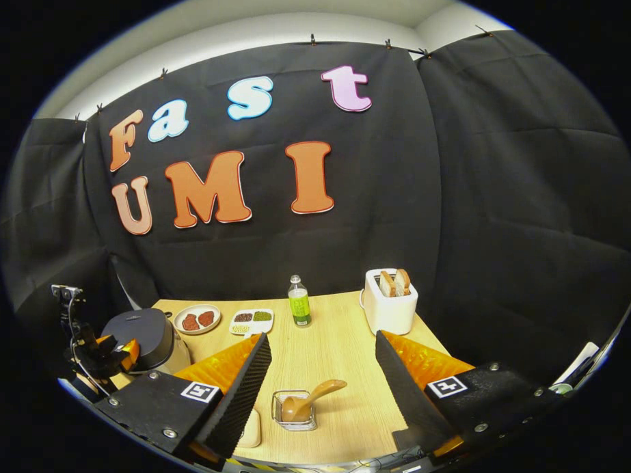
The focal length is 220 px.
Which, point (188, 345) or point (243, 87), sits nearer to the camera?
point (188, 345)

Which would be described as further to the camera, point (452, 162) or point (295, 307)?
point (452, 162)

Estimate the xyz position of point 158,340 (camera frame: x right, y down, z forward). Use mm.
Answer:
(-360, 267, 346)

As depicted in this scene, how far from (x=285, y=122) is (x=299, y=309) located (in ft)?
2.548

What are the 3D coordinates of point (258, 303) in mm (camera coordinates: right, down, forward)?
(-247, 326, 876)

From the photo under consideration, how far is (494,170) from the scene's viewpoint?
55.0cm

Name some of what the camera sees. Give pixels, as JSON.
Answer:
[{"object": "clear square chopstick holder", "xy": [299, 426]}]

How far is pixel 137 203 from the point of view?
798 millimetres

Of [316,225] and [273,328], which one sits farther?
[316,225]

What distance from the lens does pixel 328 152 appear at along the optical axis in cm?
78.7

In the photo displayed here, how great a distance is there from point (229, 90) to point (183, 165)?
0.422 metres

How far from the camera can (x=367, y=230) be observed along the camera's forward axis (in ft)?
2.870

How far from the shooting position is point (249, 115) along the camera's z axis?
72.8 centimetres

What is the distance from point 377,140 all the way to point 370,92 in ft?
0.868

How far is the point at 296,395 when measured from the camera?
38.8cm

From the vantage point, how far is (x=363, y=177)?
820mm

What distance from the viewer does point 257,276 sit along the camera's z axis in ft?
3.019

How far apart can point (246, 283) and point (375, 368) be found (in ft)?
2.231
